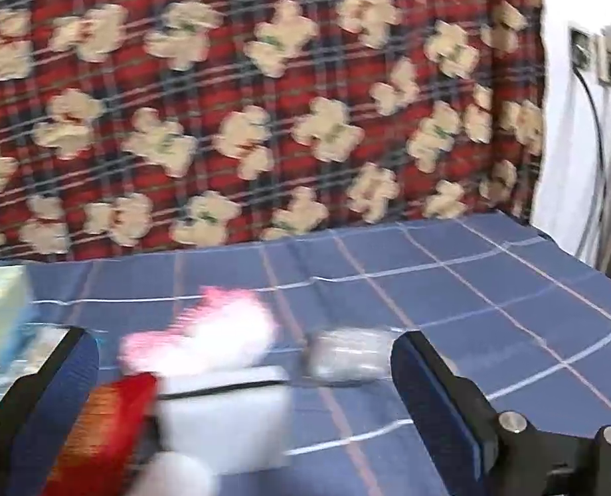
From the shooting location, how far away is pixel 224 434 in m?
0.165

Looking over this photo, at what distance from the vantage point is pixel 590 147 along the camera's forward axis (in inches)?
23.52

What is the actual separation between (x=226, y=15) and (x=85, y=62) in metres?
0.153

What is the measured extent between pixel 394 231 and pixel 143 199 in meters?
0.296

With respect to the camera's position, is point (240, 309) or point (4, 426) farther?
point (240, 309)

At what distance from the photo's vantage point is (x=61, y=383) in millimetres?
82

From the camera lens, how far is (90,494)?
0.465ft

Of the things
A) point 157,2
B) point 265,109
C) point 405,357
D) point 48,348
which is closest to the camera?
point 405,357

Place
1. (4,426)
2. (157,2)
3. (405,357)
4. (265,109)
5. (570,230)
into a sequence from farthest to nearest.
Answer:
(570,230), (265,109), (157,2), (405,357), (4,426)

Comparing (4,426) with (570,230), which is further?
(570,230)

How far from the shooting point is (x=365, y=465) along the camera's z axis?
0.639 ft

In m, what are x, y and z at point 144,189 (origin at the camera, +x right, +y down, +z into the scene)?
(-0.173, -0.062, 0.414)

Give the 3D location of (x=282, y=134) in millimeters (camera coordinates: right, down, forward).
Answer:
(-24, -124, 437)

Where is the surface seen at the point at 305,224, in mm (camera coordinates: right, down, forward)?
(1, -28, 489)

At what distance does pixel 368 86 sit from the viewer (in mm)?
438

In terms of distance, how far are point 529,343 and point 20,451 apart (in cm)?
32.6

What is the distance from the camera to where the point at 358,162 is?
0.474 metres

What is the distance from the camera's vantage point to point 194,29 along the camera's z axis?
357 millimetres

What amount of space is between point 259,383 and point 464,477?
12.1cm

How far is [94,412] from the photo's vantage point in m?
0.167

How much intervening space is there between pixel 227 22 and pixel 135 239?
26.1 cm

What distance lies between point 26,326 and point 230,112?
0.292 meters

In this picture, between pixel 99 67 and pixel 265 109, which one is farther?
pixel 265 109
